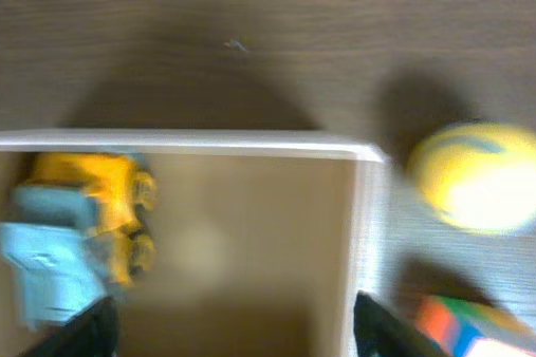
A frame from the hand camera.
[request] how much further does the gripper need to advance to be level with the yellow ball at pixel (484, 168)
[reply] The approach-axis offset between the TCP and the yellow ball at pixel (484, 168) is 7.9 cm.
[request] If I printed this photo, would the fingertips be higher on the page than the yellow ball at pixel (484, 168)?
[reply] No.
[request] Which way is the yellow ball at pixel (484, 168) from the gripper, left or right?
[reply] With respect to the fingers, the yellow ball at pixel (484, 168) is located on the right.
